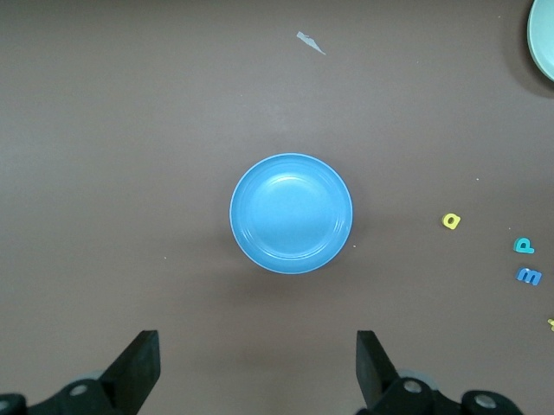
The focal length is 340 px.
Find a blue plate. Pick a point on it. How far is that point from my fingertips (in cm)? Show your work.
Where the fingertips would meet: pixel (258, 338), depth: about 16.4 cm
Blue plate: pixel (291, 202), depth: about 55.9 cm
Forward = object depth - fingertip depth = 55.9 - 16.4 = 39.5 cm
Right of the fingertips: about 3.0 cm
Down from the fingertips: about -7.6 cm
Distance = sqrt(forward^2 + right^2 + down^2) = sqrt(39.5^2 + 3.0^2 + (-7.6)^2) = 40.3 cm
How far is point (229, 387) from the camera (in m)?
0.612
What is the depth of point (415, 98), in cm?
53.8
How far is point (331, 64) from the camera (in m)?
0.533
